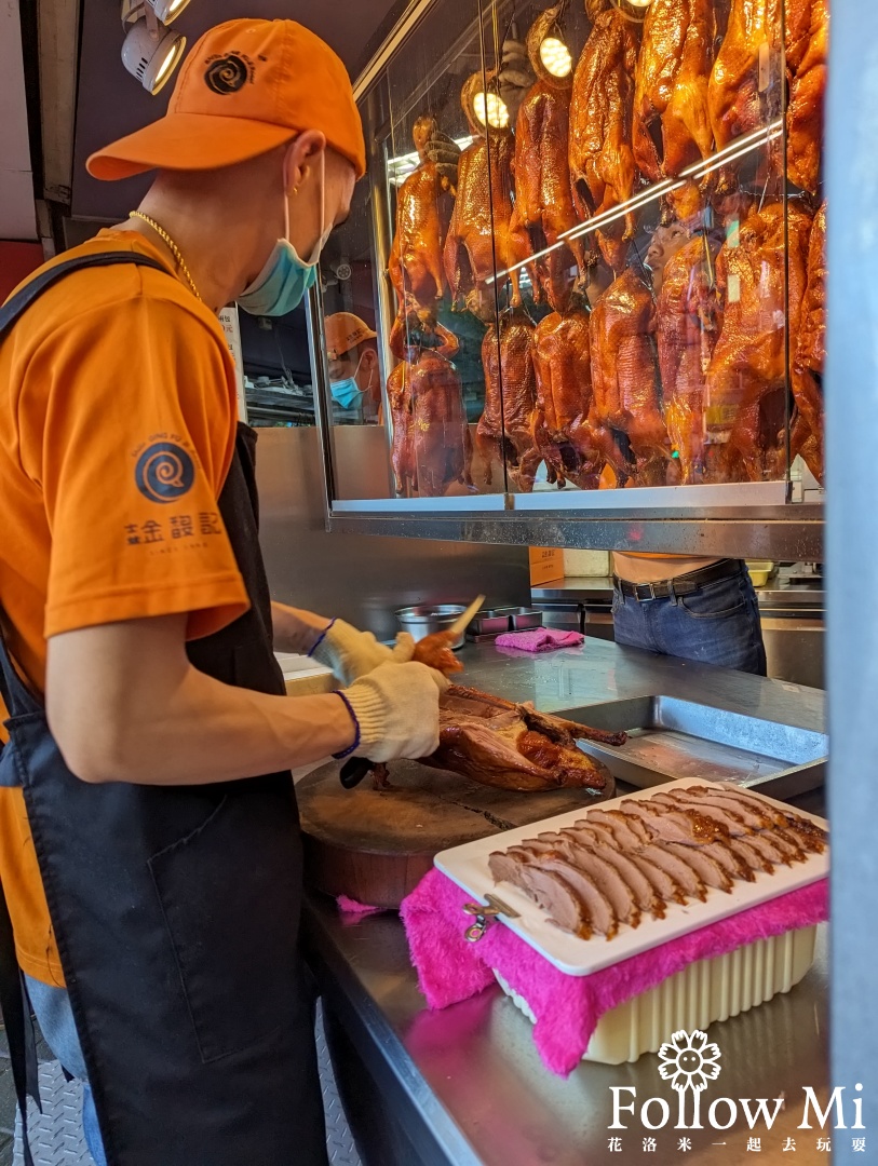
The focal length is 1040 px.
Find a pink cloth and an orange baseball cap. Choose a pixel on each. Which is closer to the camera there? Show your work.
Pink cloth: pixel (557, 989), depth: about 75.7 cm
Orange baseball cap: pixel (245, 104), depth: about 94.1 cm
Depths: 75.7 < 94.1
Closer to the camera: pink cloth
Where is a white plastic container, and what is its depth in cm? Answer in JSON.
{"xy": [698, 995], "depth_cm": 83.0}
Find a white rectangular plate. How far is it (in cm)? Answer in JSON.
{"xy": [626, 935], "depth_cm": 78.0}
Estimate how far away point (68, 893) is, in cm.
89.7
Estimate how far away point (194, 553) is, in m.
0.76
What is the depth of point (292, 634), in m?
1.30
